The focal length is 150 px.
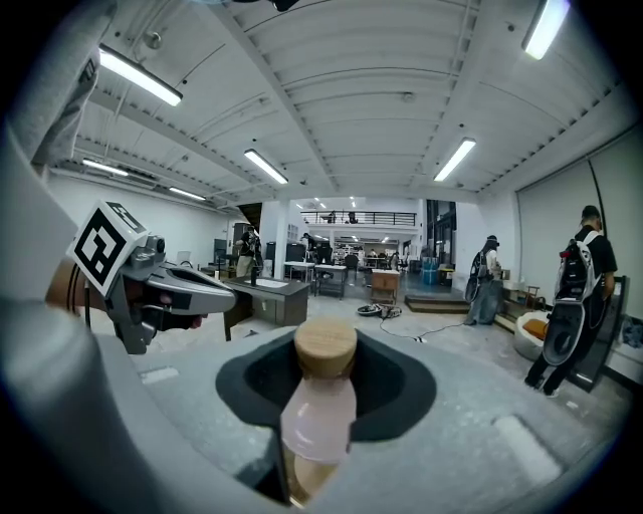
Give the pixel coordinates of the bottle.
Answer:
[319, 408]

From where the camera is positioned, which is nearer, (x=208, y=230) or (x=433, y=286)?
(x=433, y=286)

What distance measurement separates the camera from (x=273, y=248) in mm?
4796

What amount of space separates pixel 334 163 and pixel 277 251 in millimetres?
2849

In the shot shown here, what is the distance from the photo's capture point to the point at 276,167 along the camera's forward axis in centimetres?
308.6

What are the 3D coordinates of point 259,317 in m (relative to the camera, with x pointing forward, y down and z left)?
(1.839, 0.867, 0.860)

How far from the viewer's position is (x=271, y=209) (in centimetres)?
498.2

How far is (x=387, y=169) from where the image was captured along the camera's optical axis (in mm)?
2859

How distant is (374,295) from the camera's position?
11.829 feet

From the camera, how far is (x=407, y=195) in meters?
3.510

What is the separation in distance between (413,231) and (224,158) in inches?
255.81

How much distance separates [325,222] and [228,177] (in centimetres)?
374.8

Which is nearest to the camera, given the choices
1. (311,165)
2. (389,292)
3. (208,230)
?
(311,165)

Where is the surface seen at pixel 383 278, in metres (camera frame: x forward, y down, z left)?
(3.342, 0.597, -1.361)

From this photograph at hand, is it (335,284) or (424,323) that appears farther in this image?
(335,284)

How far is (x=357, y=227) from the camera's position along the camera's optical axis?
580.9 cm

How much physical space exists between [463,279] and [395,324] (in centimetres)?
313.2

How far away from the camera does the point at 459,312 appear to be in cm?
251.9
